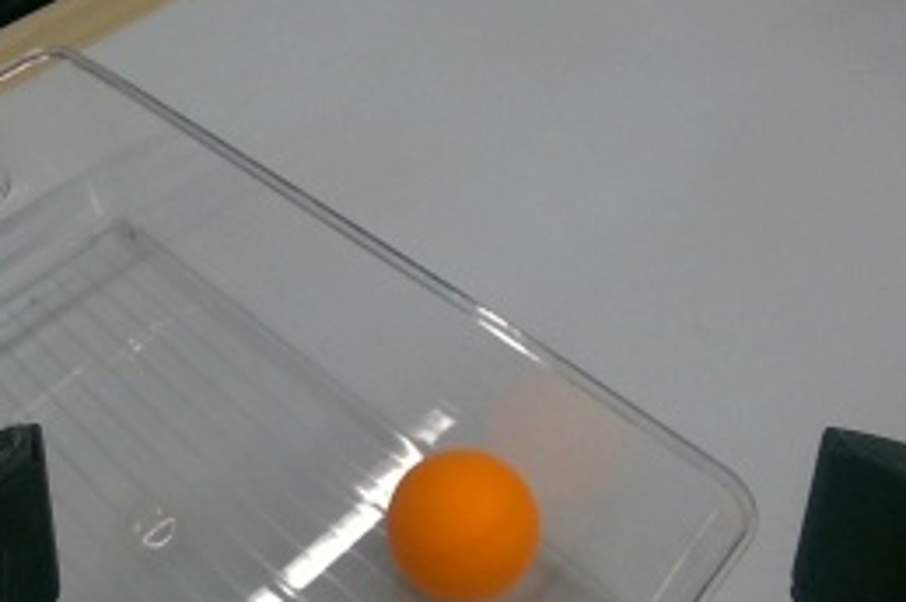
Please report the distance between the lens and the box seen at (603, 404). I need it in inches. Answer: 9.8 inches
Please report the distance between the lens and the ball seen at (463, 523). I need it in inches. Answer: 7.3 inches
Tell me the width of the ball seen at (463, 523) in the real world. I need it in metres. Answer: 0.038 metres
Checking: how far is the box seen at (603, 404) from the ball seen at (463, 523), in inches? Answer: 3.5 inches
